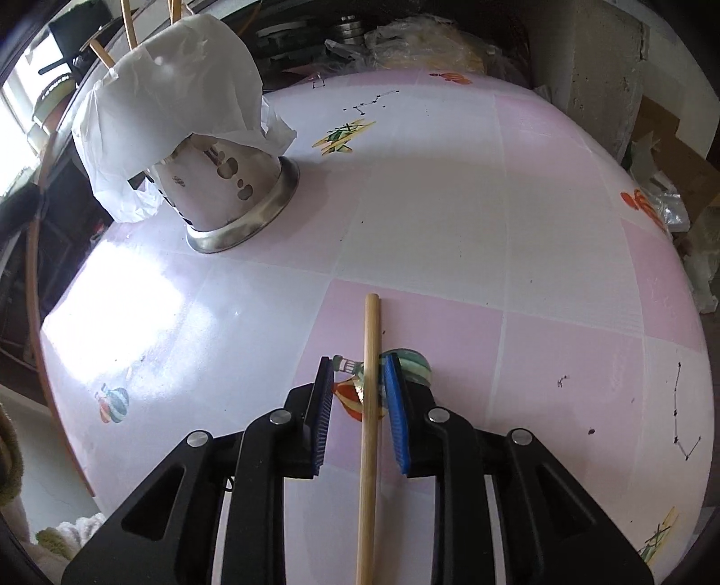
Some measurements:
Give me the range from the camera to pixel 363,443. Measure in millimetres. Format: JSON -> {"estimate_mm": 111}
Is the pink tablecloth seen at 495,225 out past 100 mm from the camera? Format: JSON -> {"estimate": true}
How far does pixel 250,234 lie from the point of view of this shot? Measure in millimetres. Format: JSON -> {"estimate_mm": 195}
